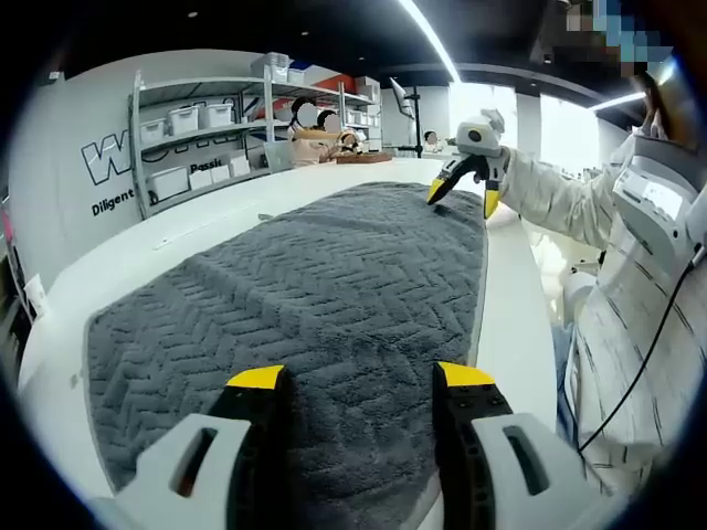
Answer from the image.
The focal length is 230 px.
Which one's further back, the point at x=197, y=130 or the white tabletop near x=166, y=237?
the point at x=197, y=130
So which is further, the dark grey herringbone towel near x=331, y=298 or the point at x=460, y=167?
the point at x=460, y=167
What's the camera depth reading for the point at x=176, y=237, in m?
roughly 0.366 m
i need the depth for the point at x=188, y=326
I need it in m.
roughly 0.151 m
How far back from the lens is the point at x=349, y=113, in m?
roughly 3.449 m
